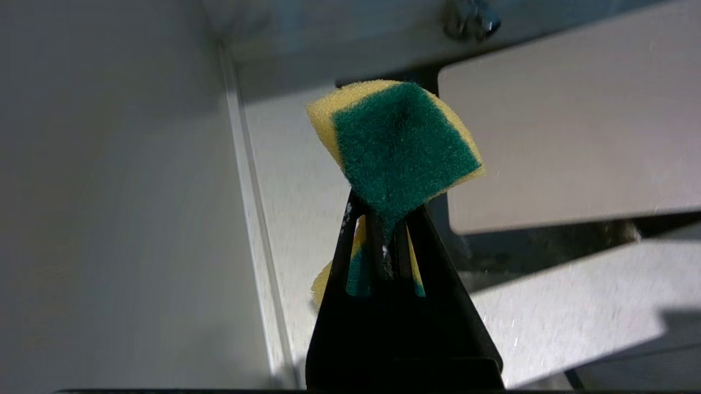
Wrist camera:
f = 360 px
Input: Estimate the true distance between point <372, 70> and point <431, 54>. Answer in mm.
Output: 114
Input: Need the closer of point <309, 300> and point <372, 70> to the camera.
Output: point <309, 300>
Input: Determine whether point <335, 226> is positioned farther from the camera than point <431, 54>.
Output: no
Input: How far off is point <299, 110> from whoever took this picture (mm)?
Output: 525
